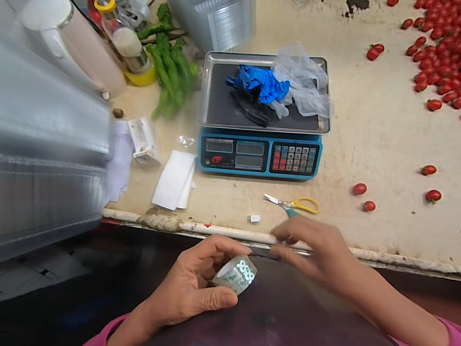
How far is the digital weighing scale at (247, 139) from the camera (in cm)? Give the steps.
Endpoints: (198, 120), (331, 120)
Physical size: about 37.5 cm
Size in the image = 331 - 198 = 133 px
Focal length: about 200 px
Distance from the camera = focal length * physical size / size in the image = 200 * 37.5 / 133 = 56.4 cm
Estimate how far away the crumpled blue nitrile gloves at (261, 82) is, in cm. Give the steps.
Endpoints: (238, 70), (285, 97)
Physical size: about 13.2 cm
Size in the image = sqrt((285 - 238)^2 + (97 - 70)^2) = 54 px
Distance from the camera = focal length * physical size / size in the image = 200 * 13.2 / 54 = 48.9 cm
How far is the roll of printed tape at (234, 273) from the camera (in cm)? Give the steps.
Endpoints: (216, 286), (247, 255)
Physical size: about 5.1 cm
Size in the image = sqrt((247 - 216)^2 + (286 - 255)^2) = 44 px
Distance from the camera = focal length * physical size / size in the image = 200 * 5.1 / 44 = 23.2 cm
